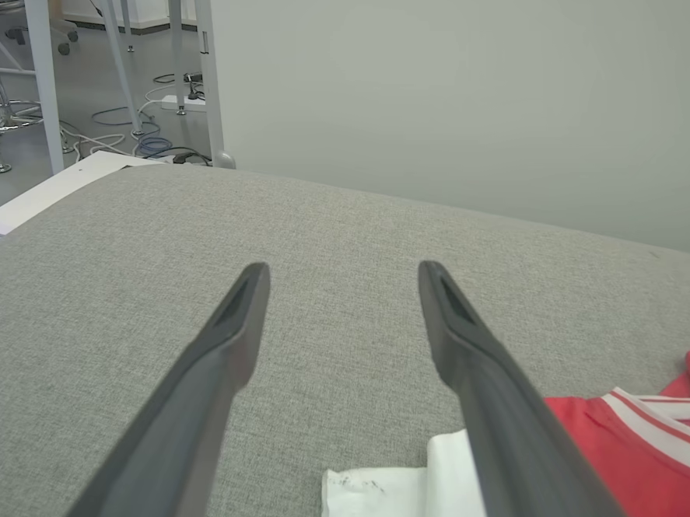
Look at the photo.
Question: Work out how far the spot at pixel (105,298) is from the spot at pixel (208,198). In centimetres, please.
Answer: 15.7

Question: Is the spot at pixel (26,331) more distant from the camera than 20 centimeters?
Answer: Yes.

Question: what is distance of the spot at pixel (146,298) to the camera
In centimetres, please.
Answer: 27.3

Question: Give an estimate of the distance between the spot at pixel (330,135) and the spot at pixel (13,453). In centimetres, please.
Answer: 59.4

